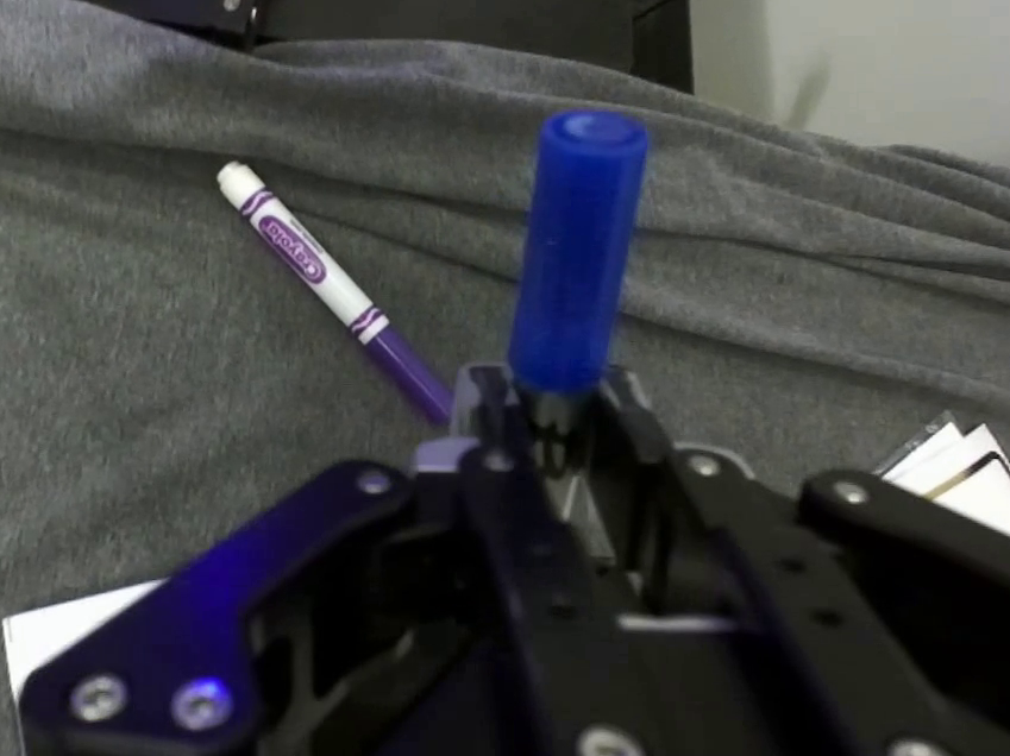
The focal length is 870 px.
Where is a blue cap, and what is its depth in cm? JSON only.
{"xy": [593, 144], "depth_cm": 14.0}
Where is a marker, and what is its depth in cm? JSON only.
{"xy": [243, 189], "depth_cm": 35.6}
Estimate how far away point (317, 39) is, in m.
0.391
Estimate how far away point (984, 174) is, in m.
0.433
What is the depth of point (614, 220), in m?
0.146
